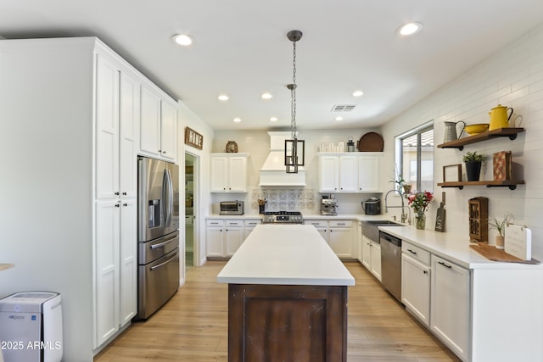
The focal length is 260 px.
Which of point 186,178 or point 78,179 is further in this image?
point 186,178

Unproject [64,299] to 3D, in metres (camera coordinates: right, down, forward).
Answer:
(-1.64, 0.94, 2.06)

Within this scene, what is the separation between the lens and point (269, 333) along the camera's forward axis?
1.53m

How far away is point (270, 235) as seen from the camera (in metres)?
2.73

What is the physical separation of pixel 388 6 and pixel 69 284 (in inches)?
123

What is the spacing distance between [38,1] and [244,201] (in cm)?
428

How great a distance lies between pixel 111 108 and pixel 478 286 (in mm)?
3256

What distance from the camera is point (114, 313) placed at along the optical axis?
2.32 metres

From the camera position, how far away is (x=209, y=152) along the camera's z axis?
5.34 meters

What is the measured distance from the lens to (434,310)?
238 cm

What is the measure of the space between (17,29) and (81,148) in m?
1.04

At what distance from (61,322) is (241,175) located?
3.59 meters

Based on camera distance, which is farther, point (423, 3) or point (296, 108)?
point (296, 108)

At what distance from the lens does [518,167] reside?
2146 mm

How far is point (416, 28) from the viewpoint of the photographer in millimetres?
1979

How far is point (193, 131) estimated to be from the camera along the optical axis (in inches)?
165

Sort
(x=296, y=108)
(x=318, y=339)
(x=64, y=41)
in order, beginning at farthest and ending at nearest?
(x=296, y=108) > (x=64, y=41) > (x=318, y=339)

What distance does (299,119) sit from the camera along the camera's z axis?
4762mm

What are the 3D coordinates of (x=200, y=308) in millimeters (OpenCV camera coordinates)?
(-844, 1516, 3100)

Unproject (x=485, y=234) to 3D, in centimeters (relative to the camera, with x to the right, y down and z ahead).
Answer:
(204, 51, 247)

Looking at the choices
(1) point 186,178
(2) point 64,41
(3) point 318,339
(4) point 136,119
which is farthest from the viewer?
(1) point 186,178

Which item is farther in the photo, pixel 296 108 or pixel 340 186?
pixel 340 186

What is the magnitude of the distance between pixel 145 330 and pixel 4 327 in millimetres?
1077
